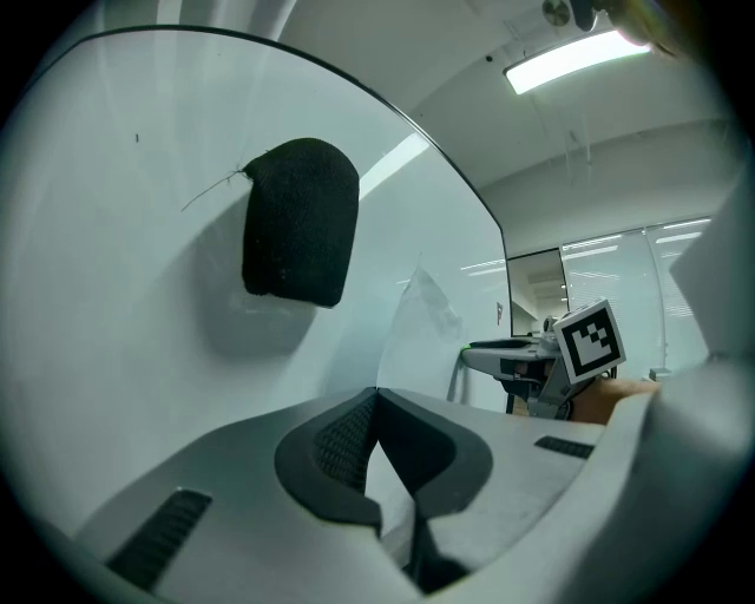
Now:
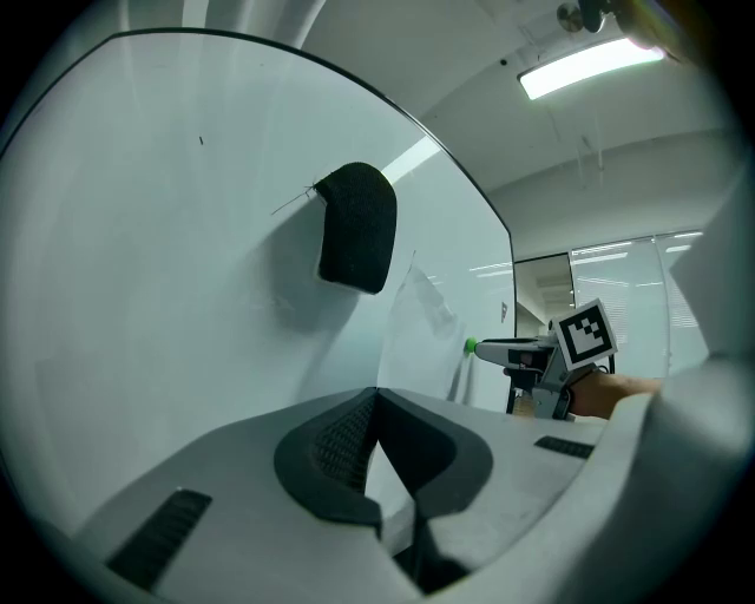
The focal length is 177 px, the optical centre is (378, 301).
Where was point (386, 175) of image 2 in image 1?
[355, 158]
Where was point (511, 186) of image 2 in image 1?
[502, 183]
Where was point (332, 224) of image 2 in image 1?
[254, 214]
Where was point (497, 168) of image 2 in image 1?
[487, 164]
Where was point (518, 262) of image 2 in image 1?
[510, 259]
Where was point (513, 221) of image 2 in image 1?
[505, 217]
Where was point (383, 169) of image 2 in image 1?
[352, 151]
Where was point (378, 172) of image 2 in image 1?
[331, 148]
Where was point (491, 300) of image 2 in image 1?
[484, 299]
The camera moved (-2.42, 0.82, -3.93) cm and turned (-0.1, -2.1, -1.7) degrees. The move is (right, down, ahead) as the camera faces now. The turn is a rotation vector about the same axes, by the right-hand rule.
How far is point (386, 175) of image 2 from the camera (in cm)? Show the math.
Match in image 1: (355, 158)
Lens distortion: too large to triangulate
Estimated depth ≈ 19.5 cm
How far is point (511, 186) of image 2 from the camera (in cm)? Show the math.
Match in image 1: (502, 183)
Lens distortion: too large to triangulate
Estimated depth ≈ 204.1 cm
